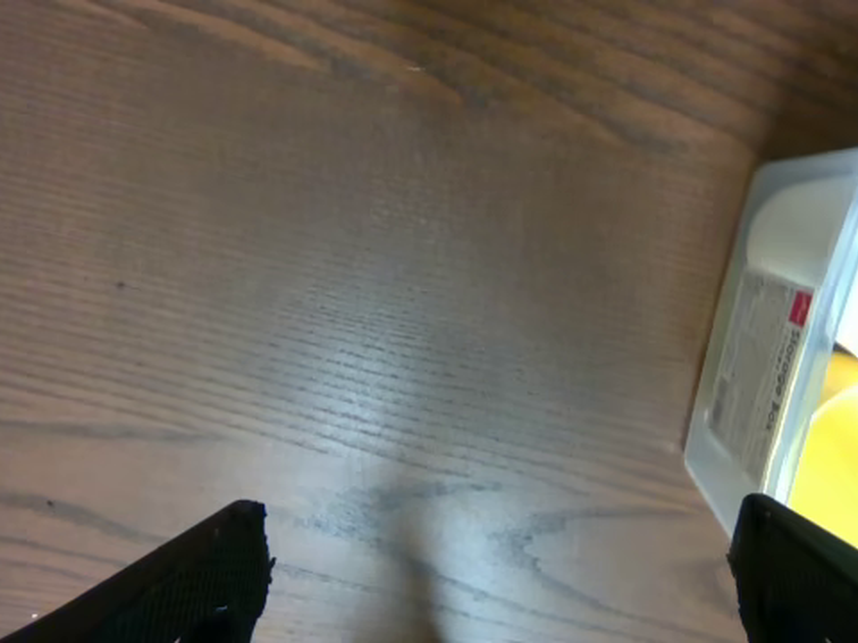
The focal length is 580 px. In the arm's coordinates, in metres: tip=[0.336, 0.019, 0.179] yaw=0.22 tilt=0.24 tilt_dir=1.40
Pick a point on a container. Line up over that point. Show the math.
Container: pixel (776, 315)
Where the gripper would land: (450, 301)
Gap right in the picture ≈ 0.127 m
Gap up in the picture ≈ 0.006 m (measured parallel to the ground, though from here the point appears below the landing spot)
Picture right, in the arm's axes = (cos(yaw), sin(yaw)) = (cos(0.22), sin(0.22)) = (0.976, 0.218)
Picture up, in the arm's axes = (-sin(yaw), cos(yaw)) = (-0.218, 0.976)
Move = gap right × picture right + gap up × picture up = 0.127 × (0.976, 0.218) + 0.006 × (-0.218, 0.976) = (0.123, 0.034) m
New position = tip + move = (0.336, 0.019) + (0.123, 0.034) = (0.459, 0.053) m
Distance to move = √(0.123² + 0.034²) = 0.128 m
Lined up before moving (within 0.02 m)? 0.128 ≥ 0.02, so no
